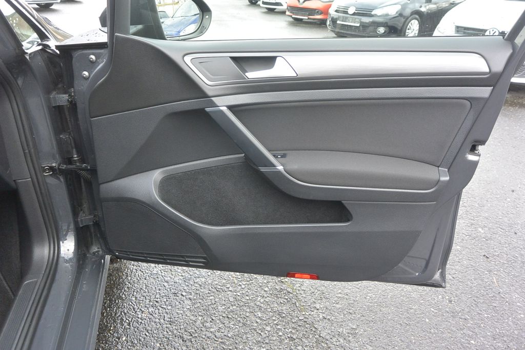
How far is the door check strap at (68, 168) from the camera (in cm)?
113.4
